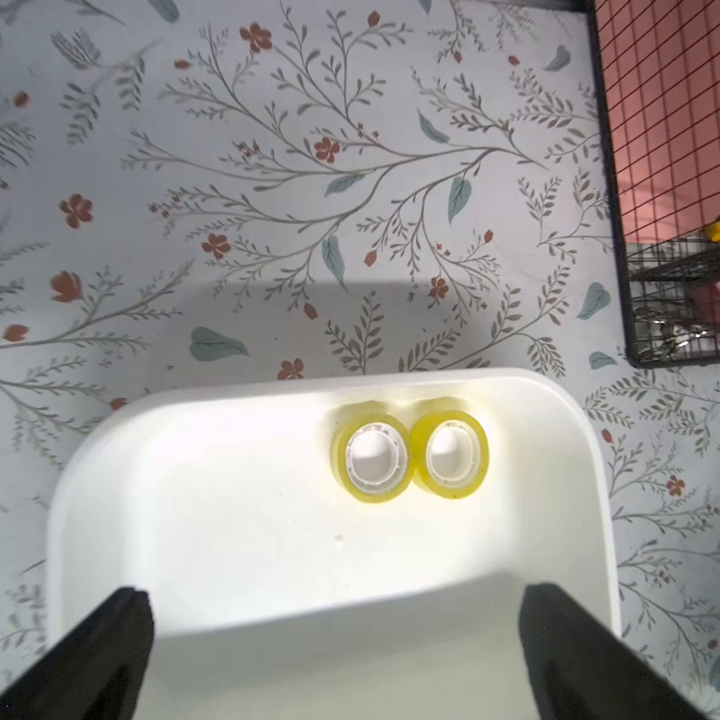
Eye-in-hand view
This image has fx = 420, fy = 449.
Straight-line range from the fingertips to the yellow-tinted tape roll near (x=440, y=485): 153 mm.
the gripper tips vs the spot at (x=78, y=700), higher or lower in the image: Higher.
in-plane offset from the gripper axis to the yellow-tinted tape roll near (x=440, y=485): 62 mm to the right, 73 mm down.
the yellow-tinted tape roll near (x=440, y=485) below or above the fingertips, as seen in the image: Above.
